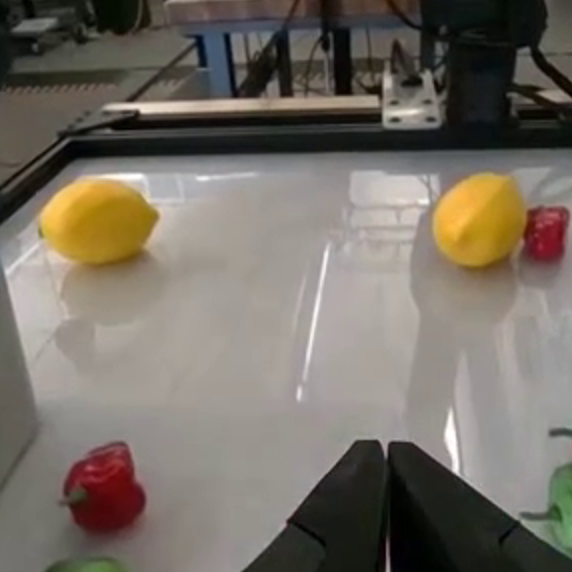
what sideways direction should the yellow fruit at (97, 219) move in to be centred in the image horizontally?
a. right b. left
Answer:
a.
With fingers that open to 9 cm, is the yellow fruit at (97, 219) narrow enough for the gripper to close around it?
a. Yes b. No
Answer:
a.
